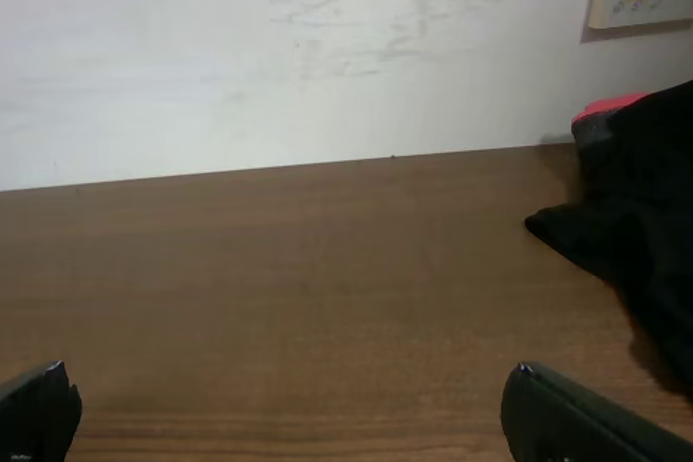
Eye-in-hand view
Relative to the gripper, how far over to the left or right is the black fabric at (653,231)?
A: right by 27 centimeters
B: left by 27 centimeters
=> A
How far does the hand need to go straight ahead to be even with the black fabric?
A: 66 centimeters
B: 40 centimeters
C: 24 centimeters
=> C
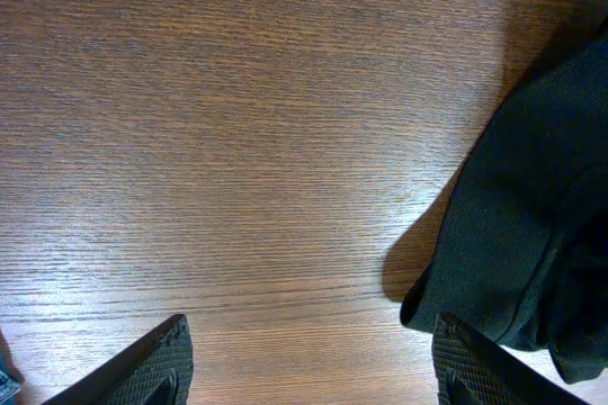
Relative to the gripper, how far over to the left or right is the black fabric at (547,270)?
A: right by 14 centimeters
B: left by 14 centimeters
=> A
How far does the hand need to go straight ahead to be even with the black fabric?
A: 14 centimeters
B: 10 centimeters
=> B
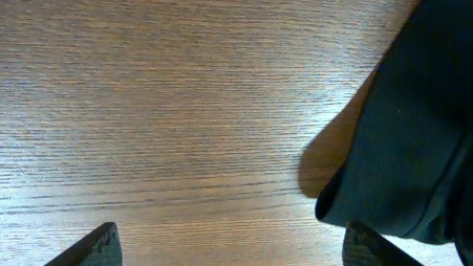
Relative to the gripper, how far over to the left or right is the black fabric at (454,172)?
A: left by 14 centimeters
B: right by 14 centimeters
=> B
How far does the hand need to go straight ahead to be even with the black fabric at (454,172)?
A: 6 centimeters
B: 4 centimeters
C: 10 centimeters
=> C
